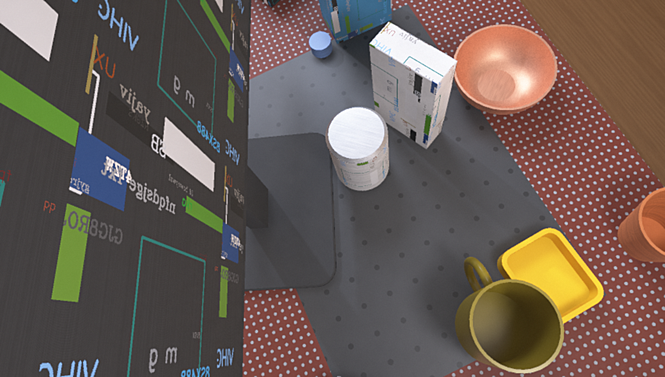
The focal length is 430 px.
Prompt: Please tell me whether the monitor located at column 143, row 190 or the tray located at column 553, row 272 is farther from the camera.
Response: The tray is the farther one.

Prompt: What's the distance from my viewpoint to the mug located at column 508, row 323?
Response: 51.9 centimetres.

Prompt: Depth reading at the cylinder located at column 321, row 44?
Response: About 66.3 centimetres.

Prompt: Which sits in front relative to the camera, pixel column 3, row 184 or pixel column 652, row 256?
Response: Should be pixel column 3, row 184.

